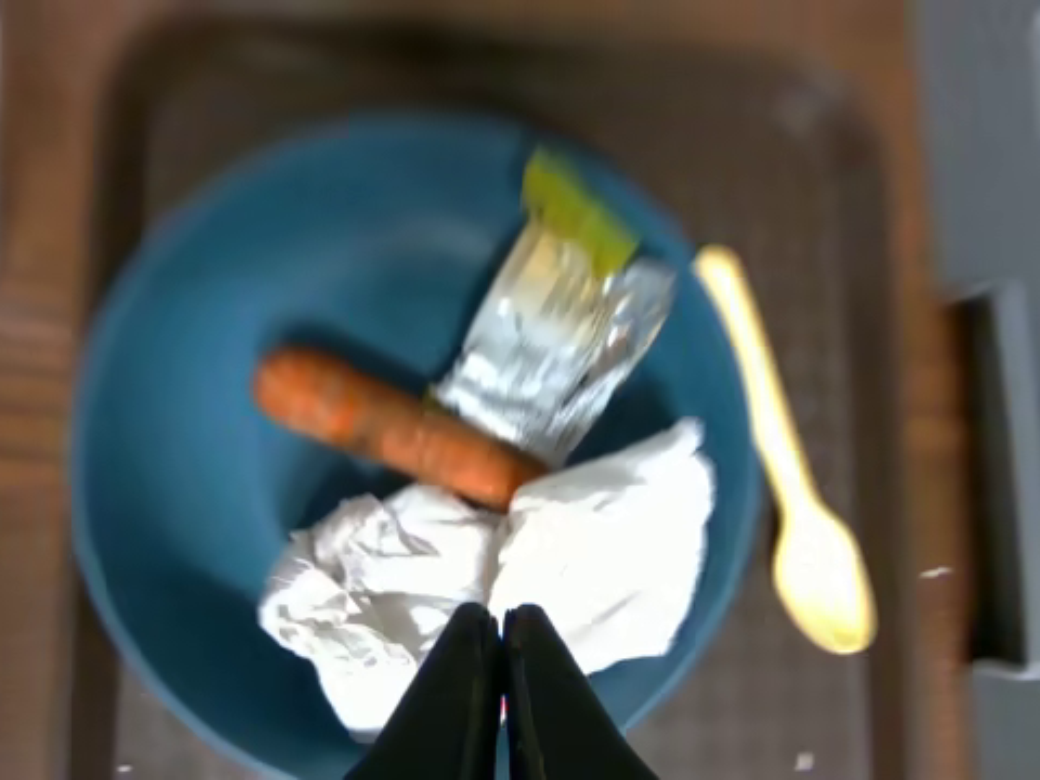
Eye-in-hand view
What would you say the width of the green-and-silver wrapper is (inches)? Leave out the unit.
2.3

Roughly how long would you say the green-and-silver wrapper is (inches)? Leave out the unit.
3.2

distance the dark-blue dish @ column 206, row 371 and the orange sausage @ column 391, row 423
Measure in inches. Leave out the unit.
2.5

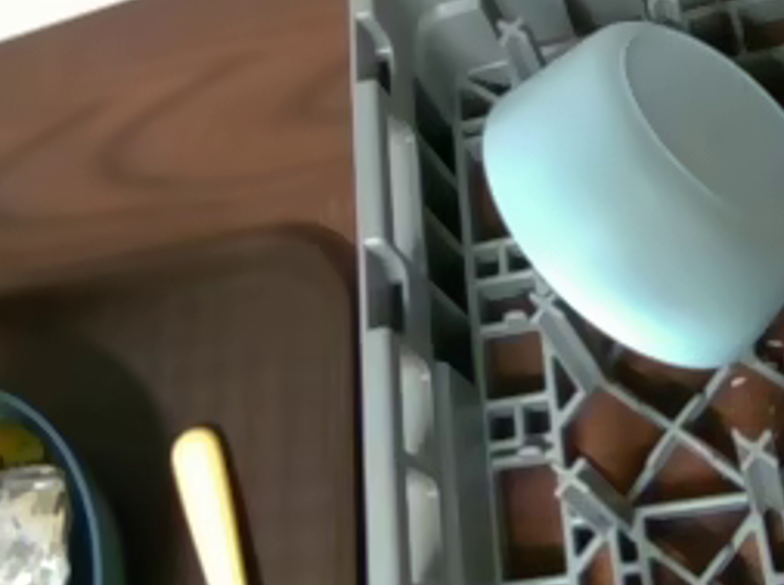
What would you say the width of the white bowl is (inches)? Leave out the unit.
4.1

